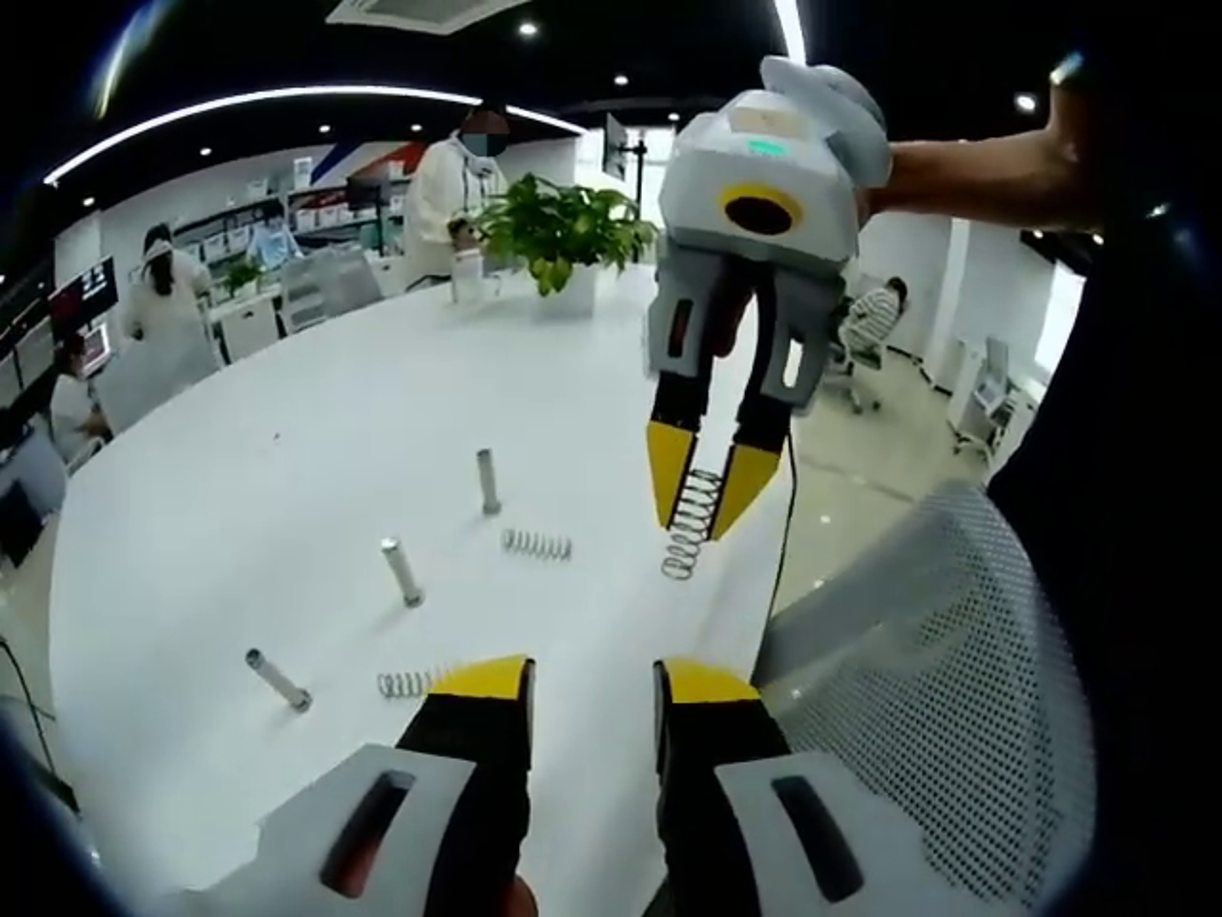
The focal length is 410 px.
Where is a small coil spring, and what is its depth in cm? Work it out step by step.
Position in the image: (537, 545)
Edges: (502, 539), (572, 551)
Apparent span = sqrt((572 - 502)**2 + (551 - 539)**2) = 71 px
Real span ~ 5.5 cm
Depth = focal length * real span / apparent span = 410 * 5.5 / 71 = 31.8 cm
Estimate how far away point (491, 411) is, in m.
0.478
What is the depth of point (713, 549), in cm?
31.5
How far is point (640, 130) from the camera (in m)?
4.296
